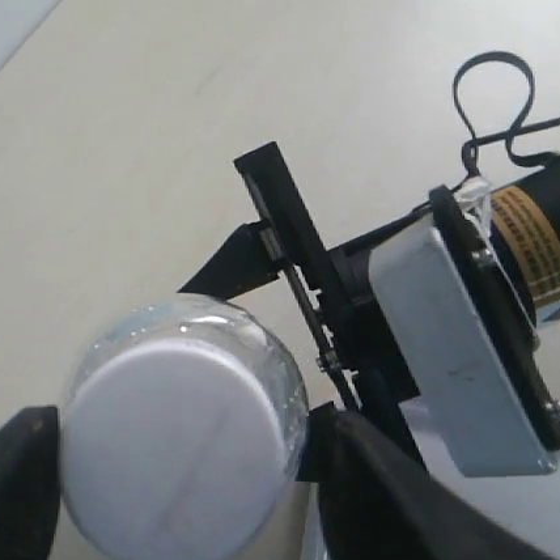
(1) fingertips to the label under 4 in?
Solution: No
